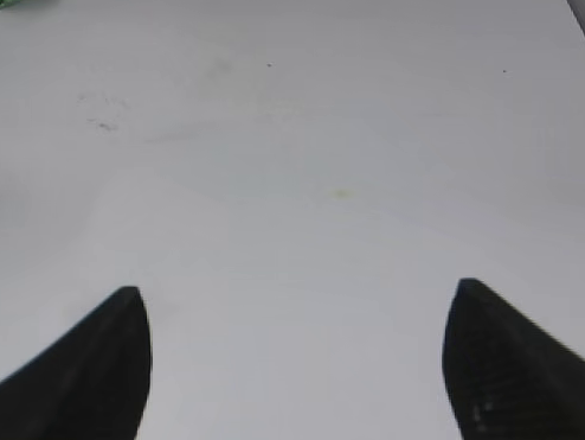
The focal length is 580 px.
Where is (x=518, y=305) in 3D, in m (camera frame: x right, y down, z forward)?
(0.137, 0.052, 0.351)

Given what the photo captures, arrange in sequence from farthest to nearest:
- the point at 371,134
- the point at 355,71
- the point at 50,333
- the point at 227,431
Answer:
the point at 355,71, the point at 371,134, the point at 50,333, the point at 227,431

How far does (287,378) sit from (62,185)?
20.4 centimetres

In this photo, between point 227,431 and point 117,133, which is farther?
point 117,133

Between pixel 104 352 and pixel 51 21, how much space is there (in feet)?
1.595

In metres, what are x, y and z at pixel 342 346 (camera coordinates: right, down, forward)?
(0.029, 0.073, 0.333)

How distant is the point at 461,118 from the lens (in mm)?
445

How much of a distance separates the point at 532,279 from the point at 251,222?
0.182 metres

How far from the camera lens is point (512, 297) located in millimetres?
354

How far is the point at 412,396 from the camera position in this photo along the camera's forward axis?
31.7 cm

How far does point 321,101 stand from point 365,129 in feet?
0.146

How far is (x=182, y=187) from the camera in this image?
400 mm

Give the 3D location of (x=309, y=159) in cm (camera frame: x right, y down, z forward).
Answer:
(1.2, -4.4, 41.8)

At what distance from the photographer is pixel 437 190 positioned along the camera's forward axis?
0.403 m

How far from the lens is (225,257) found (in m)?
0.367

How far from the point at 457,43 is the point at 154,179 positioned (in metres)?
0.285

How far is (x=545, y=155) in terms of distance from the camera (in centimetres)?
42.3

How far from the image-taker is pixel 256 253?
37.0cm

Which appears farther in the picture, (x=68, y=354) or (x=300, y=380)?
(x=300, y=380)

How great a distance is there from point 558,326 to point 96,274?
0.278 meters

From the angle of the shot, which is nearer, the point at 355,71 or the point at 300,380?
the point at 300,380

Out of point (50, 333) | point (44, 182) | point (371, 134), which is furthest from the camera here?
point (371, 134)

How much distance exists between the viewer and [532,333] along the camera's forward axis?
96 millimetres
